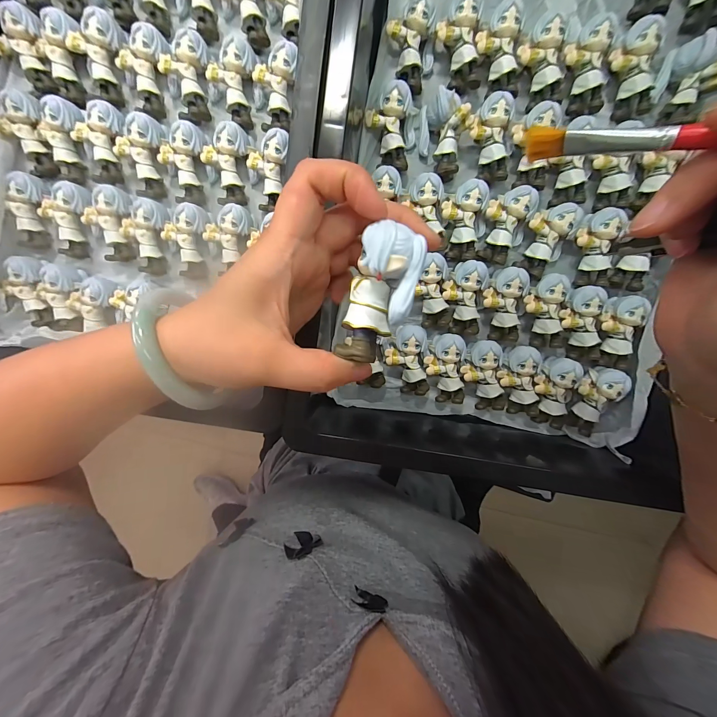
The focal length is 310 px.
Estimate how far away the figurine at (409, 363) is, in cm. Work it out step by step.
Endpoints: (404, 324), (407, 393)
True size ≈ 6.3 cm
Apparent size = √((407 - 404)² + (393 - 324)²) = 69 px
Depth = focal length × true size / apparent size = 310 × 6.3 / 69 = 28.3 cm
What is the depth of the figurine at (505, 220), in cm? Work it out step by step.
Endpoints: (527, 185), (488, 262)
True size ≈ 7.3 cm
Apparent size = √((527 - 488)² + (262 - 185)²) = 86 px
Depth = focal length × true size / apparent size = 310 × 7.3 / 86 = 26.3 cm
